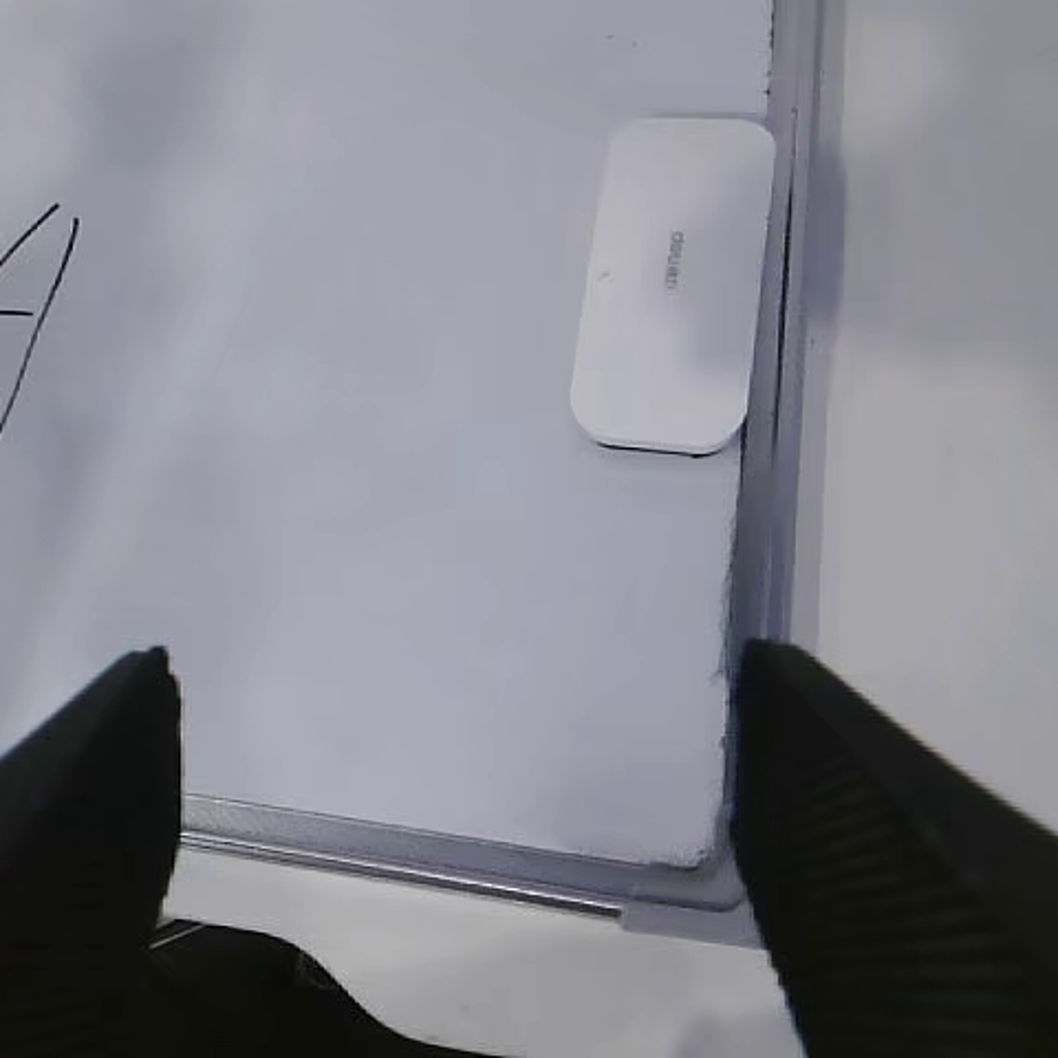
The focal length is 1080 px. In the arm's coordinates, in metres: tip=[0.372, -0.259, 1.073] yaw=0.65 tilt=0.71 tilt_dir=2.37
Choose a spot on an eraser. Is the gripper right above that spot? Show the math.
Eraser: pixel (675, 285)
Where the gripper would land: (538, 766)
Offset right in the image ~ 0.056 m
Offset up in the image ~ 0.165 m
Image right, in the arm's axes = (cos(yaw), sin(yaw)) = (cos(0.65), sin(0.65)) = (0.796, 0.605)
Image up, in the arm's axes = (-sin(yaw), cos(yaw)) = (-0.605, 0.796)
Move = offset right * image right + offset up * image up = 0.056 * (0.796, 0.605) + 0.165 * (-0.605, 0.796) = (-0.055, 0.165) m
New position = tip + move = (0.372, -0.259) + (-0.055, 0.165) = (0.317, -0.094) m
Distance to move = sqrt((-0.055)**2 + 0.165**2) = 0.174 m
Lined up (within 0.02 m)? 0.174 >= 0.02, so no
